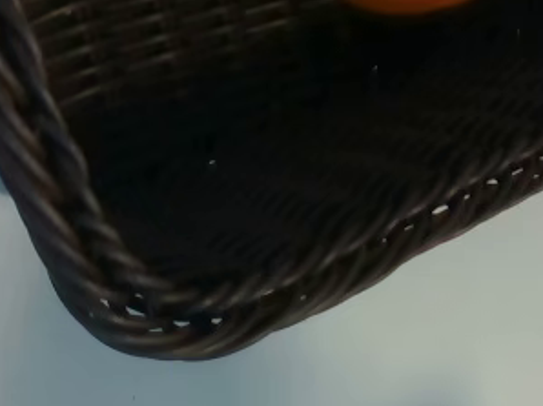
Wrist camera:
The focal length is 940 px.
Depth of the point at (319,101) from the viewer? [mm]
~301 mm

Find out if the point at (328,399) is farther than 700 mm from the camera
No

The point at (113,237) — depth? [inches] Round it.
~8 in

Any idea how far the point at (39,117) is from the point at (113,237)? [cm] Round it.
~3 cm

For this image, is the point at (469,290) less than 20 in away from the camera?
Yes

